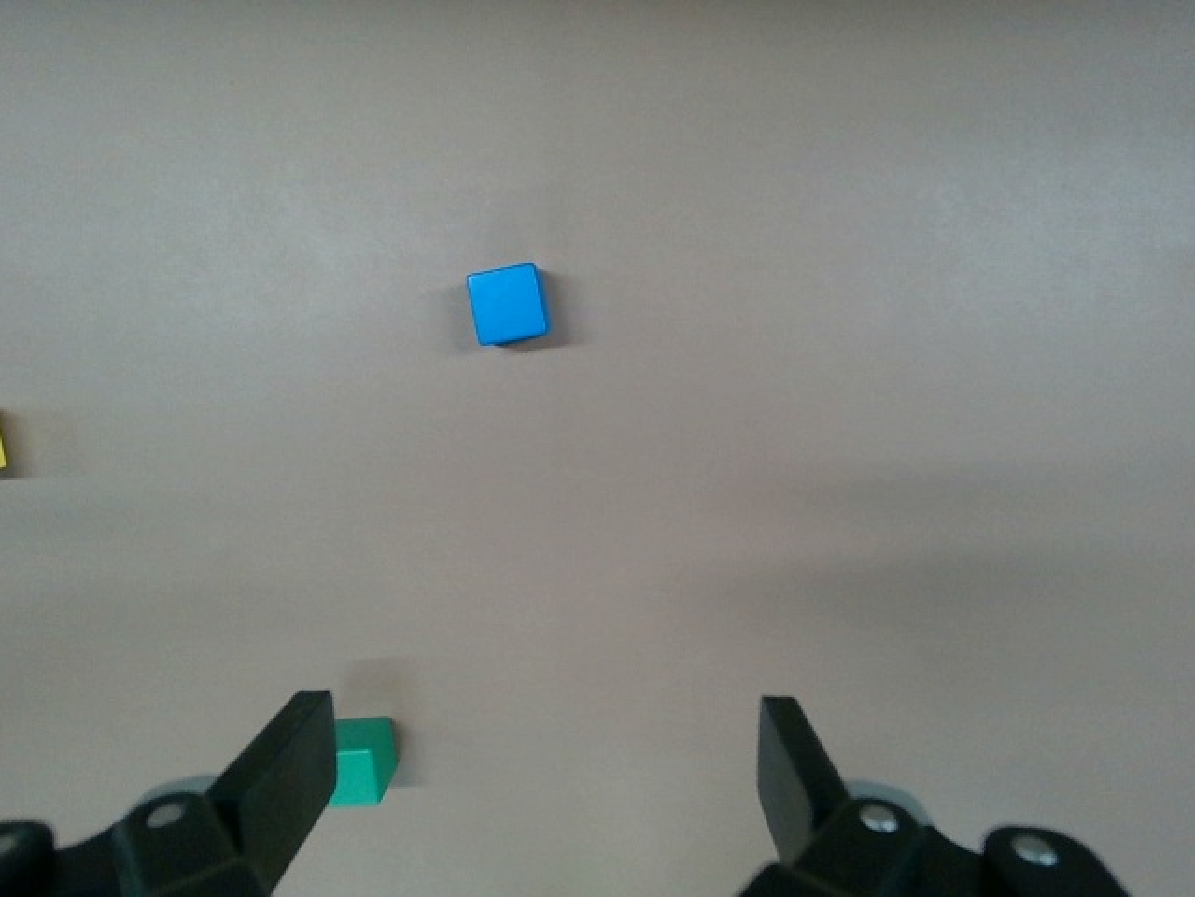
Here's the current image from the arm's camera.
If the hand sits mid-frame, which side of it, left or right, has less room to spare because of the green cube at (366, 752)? left
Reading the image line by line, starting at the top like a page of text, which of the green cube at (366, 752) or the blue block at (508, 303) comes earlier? the blue block
